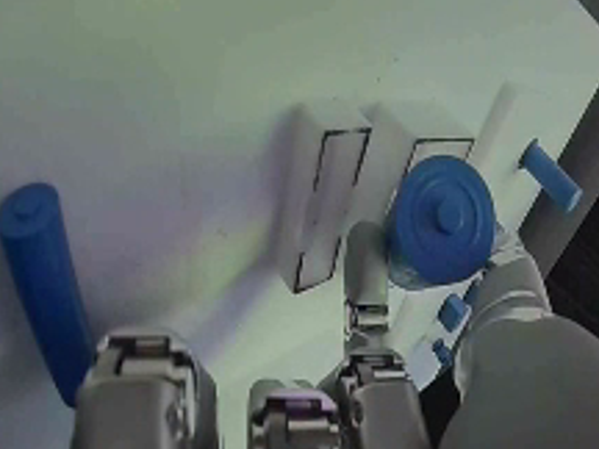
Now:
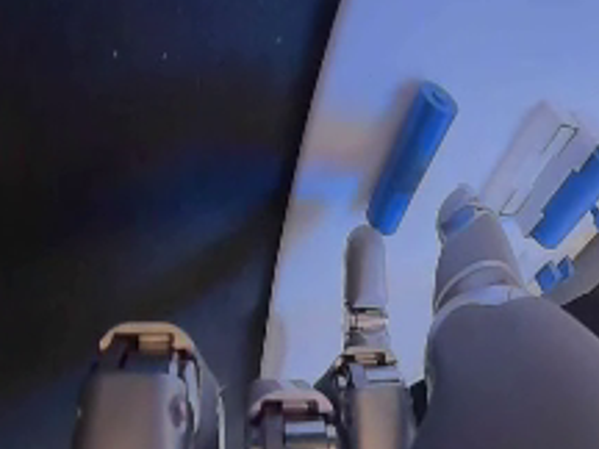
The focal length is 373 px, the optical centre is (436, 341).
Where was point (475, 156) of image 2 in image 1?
[217, 228]
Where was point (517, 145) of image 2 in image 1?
[290, 184]
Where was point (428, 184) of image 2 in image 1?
[158, 295]
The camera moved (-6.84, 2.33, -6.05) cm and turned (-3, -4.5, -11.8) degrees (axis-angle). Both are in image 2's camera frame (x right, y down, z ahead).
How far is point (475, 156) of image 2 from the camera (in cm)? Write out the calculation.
Match in image 1: (217, 228)
Lens distortion: too large to triangulate
Estimated depth ≈ 16.2 cm
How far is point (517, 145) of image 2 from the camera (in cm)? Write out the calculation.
Match in image 1: (290, 184)
Lens distortion: too large to triangulate
Estimated depth ≈ 17.2 cm
